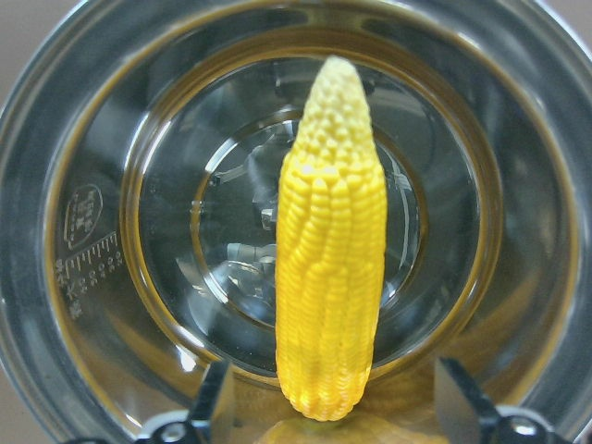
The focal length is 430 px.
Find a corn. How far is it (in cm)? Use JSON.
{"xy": [331, 207], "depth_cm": 15.7}
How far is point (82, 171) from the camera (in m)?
0.172
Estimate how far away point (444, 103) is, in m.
0.197
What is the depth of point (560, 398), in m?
0.166
